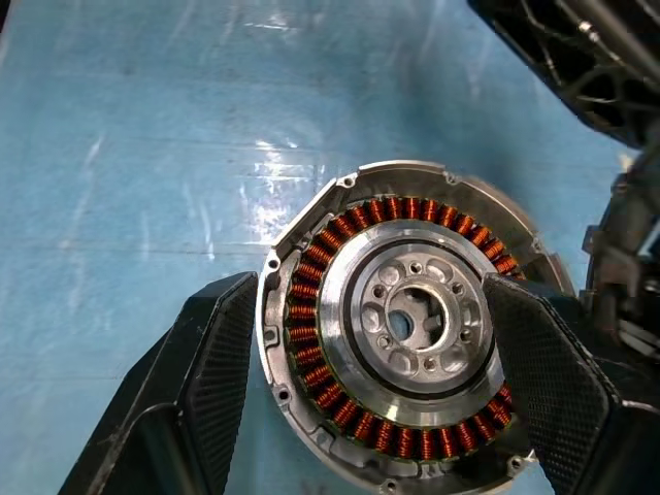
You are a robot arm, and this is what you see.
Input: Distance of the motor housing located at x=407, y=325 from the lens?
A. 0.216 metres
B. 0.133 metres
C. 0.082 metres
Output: B
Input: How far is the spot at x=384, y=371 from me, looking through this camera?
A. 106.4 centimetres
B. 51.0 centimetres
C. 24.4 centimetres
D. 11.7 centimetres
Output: D
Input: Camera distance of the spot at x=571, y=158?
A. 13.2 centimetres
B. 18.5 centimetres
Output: B
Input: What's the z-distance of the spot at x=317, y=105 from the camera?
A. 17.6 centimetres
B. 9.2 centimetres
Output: A
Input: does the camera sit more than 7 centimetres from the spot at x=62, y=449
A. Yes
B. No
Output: A
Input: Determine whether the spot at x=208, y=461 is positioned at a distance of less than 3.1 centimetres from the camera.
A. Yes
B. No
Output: B
